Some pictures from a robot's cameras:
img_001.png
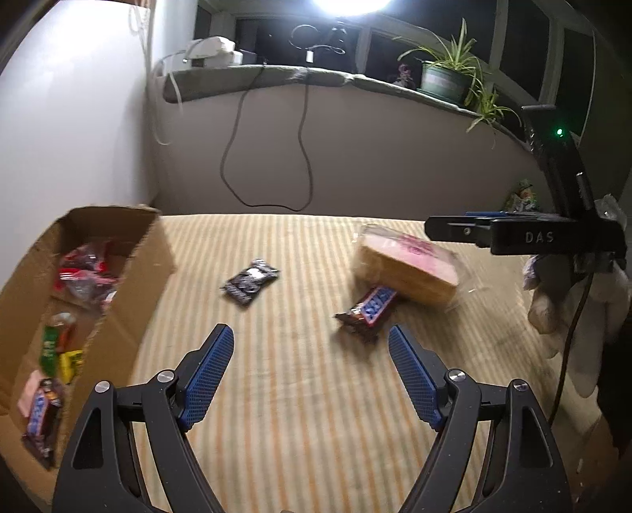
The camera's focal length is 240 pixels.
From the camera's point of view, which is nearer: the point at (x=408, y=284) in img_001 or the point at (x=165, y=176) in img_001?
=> the point at (x=408, y=284) in img_001
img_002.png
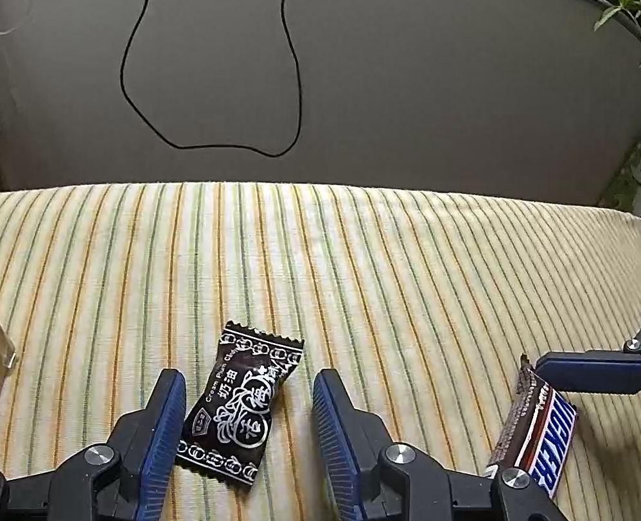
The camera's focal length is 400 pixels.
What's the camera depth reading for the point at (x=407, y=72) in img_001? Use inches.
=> around 35.2 inches
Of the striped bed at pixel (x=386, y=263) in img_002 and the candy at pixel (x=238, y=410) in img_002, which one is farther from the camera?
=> the striped bed
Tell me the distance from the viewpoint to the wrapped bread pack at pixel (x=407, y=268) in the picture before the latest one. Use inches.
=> around 7.7 inches
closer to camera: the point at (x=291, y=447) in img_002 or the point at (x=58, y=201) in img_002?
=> the point at (x=291, y=447) in img_002
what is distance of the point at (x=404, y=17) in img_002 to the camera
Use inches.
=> around 16.5 inches
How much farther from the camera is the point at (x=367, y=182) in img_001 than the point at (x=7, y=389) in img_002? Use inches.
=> 20.4 inches
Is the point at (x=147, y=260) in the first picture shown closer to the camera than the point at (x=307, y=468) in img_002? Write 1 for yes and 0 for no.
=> 0
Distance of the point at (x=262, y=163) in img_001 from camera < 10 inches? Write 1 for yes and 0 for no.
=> 0
